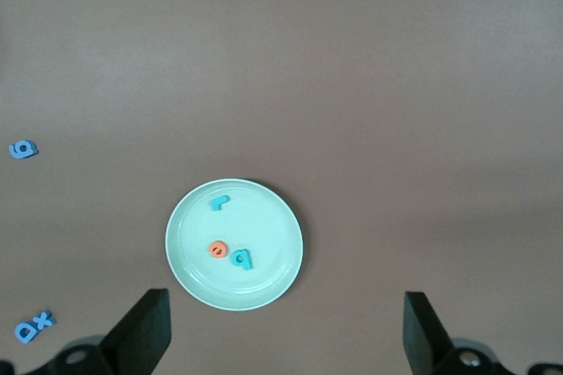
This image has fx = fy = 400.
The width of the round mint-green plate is 19.9 centimeters.
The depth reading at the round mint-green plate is 58.9 centimeters.
